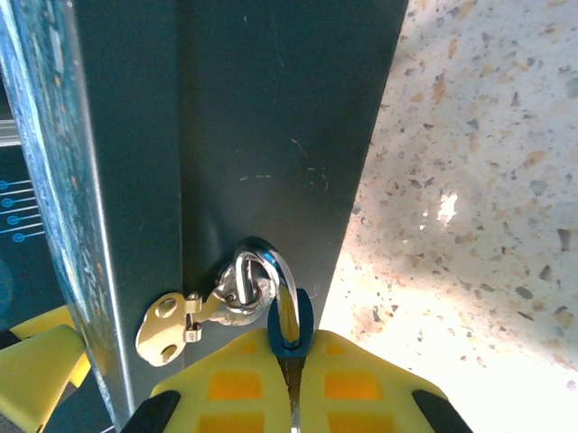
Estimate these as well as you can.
What is the depth value of the spot at (390, 26)? In millimeters, please.
84
Distance from camera to the spot at (280, 86): does it exceed 110mm? Reply YES or NO.
NO
Please report the distance between the lens and the spot at (128, 286). In millimeters, please.
70
